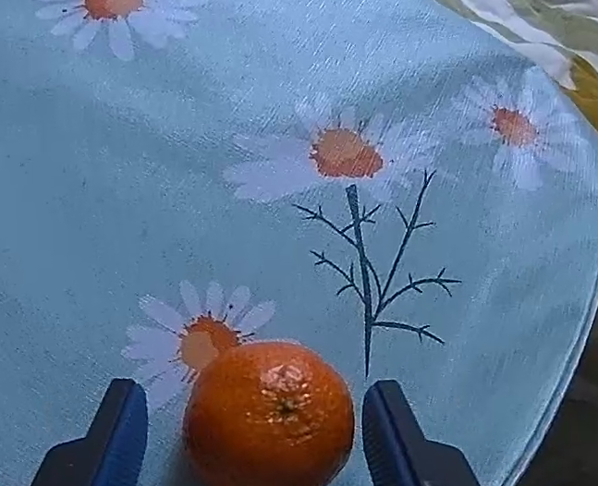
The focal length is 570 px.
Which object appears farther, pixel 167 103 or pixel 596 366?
pixel 596 366

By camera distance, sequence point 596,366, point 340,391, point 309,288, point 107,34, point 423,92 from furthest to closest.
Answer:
point 596,366 → point 423,92 → point 107,34 → point 309,288 → point 340,391

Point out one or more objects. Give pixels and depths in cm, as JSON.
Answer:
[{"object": "orange mandarin", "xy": [270, 425], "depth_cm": 10.3}, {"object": "light-blue daisy-print cloth", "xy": [83, 141], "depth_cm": 15.1}]

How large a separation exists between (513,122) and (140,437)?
170mm

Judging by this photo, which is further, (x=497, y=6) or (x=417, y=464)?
(x=497, y=6)

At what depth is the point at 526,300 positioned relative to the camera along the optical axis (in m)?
0.152

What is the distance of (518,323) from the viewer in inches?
5.75

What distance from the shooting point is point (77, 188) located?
14.4 centimetres

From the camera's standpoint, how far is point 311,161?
0.168m

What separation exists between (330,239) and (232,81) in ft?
0.197

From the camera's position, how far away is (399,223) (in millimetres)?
166

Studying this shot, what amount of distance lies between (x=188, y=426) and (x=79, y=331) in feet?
0.127

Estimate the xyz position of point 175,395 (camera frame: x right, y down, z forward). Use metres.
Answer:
(-0.029, 0.036, 0.128)

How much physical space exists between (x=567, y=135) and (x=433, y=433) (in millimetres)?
129

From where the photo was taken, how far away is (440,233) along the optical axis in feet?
0.553

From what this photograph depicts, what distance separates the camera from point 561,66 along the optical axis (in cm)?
44.0

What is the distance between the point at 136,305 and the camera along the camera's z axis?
0.135 m

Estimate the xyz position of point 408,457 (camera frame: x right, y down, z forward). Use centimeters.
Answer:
(1.9, 3.6, 9.0)
